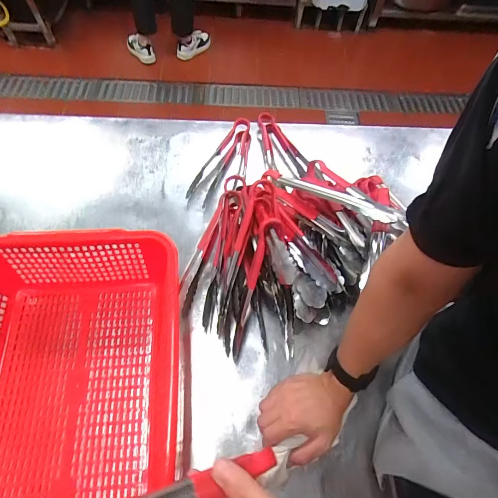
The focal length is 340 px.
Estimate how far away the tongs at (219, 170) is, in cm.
74.8
